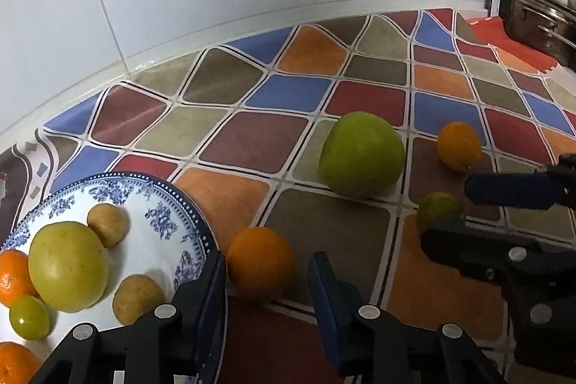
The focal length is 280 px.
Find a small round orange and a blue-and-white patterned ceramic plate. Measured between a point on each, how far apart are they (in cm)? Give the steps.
Small round orange: pixel (259, 262), depth ≈ 11.9 cm
Blue-and-white patterned ceramic plate: pixel (169, 192), depth ≈ 17.4 cm
Gap in the image plane ≈ 6.6 cm
Depth gap = 17.4 − 11.9 = 5.5 cm
Distance = √(gap in the image plane² + depth gap²) = √(6.6² + 5.5²) = 8.6 cm
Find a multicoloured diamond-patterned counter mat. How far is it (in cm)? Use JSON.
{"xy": [277, 366], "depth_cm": 10.8}
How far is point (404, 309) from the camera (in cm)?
11.5
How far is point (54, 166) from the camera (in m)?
0.249
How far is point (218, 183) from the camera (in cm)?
19.1
